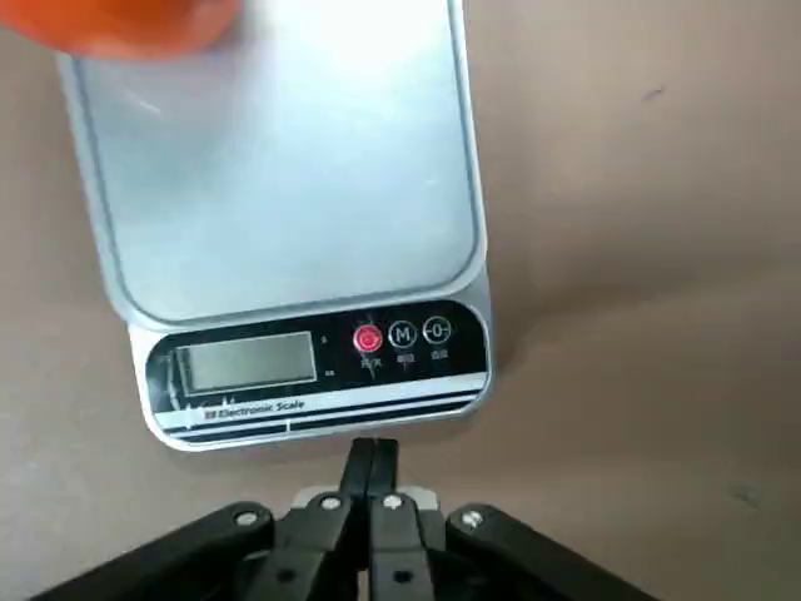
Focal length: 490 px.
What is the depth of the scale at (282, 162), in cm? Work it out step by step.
Physical size ≈ 14.5 cm
Edges: (96, 241), (481, 194)
Apparent size = sqrt((481 - 96)^2 + (241 - 194)^2) = 388 px
Distance = focal length * physical size / apparent size = 490 * 14.5 / 388 = 18.3 cm
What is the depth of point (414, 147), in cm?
18.4
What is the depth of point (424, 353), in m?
0.208
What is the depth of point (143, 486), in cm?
22.3
